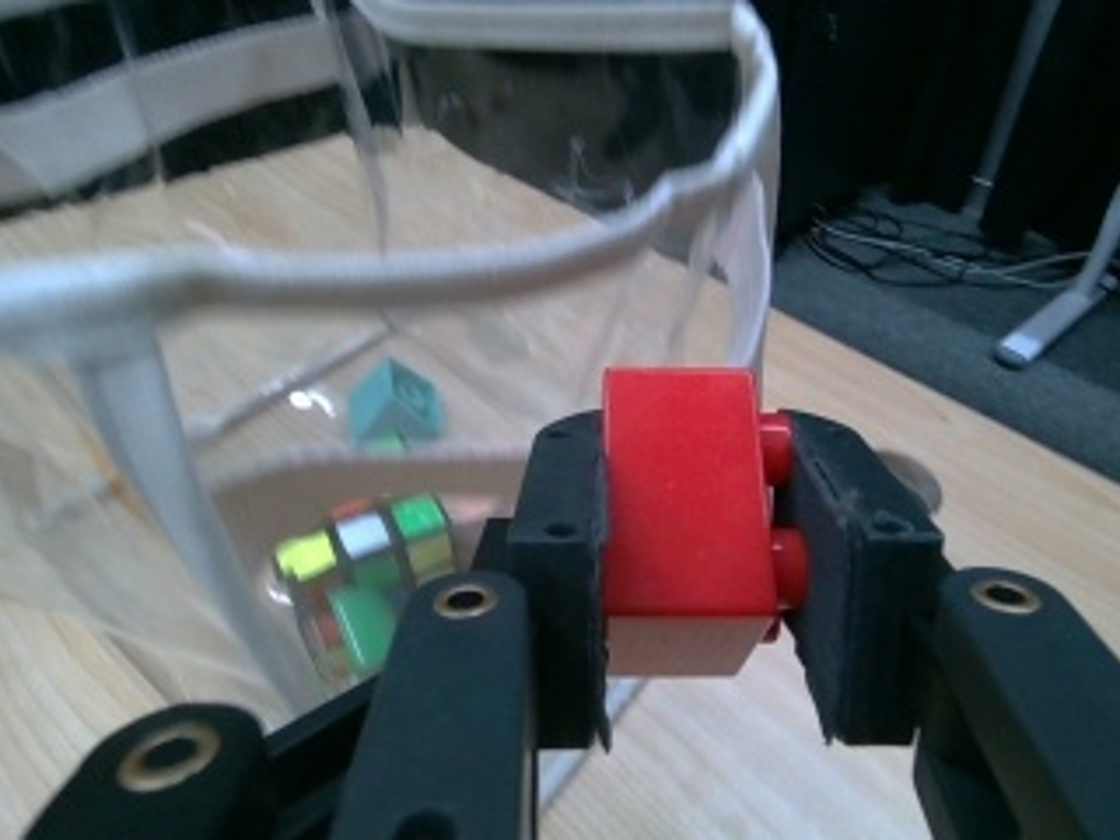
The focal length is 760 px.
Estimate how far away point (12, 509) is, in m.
0.33
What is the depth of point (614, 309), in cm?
47.1
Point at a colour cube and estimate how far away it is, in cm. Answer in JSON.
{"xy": [348, 568], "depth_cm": 24.7}
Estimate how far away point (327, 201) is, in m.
0.56
